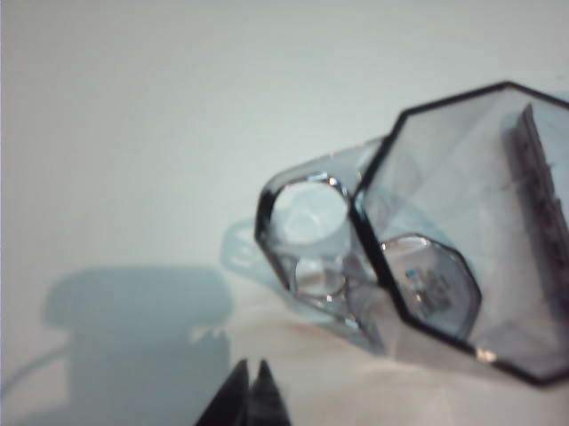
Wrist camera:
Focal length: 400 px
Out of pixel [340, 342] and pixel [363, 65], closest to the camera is pixel [340, 342].
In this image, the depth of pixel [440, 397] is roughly 179 millimetres.
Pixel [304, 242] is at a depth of 206 millimetres.
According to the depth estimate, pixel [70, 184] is 224 millimetres from the camera.
